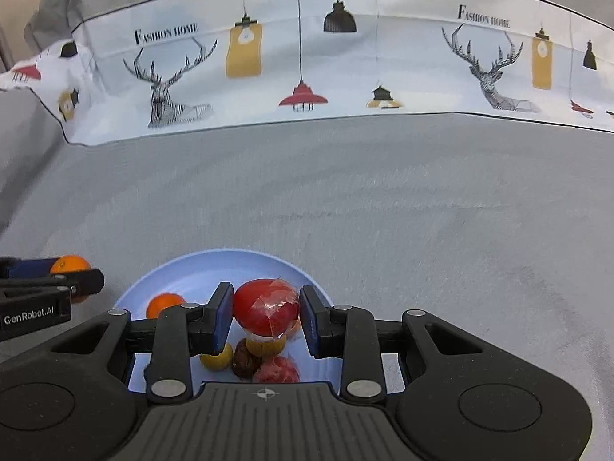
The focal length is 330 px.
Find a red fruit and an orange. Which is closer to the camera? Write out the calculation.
Red fruit: at (266, 306), depth ≈ 13.3 cm
Orange: at (66, 264), depth ≈ 21.9 cm
Comparison: 13.3 < 21.9
Closer to the camera: red fruit
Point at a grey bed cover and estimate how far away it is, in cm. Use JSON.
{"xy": [493, 226], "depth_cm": 30.1}
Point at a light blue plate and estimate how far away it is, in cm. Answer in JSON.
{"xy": [194, 276], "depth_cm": 29.7}
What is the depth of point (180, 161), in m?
0.457
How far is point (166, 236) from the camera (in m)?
0.357
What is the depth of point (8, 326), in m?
0.115
